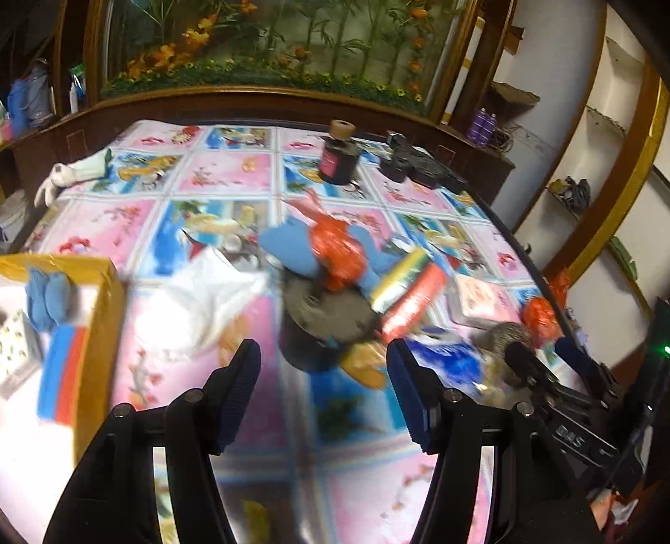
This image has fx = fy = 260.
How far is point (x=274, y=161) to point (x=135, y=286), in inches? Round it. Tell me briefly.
The distance separating point (x=274, y=161) and point (x=135, y=286) is roughly 11in.
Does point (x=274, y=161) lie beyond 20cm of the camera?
Yep
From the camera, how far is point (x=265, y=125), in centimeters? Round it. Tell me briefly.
The estimated depth of point (x=265, y=125) from the camera is 51cm.
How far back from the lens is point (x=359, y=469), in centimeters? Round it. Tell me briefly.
From where the picture was taken, point (x=359, y=469) is about 14cm away.
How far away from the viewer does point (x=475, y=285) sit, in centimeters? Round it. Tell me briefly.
From the viewpoint of this photo, point (x=475, y=285) is 26cm away.
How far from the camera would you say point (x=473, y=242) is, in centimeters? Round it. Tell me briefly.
The distance between the lens and point (x=473, y=242) is 37cm.
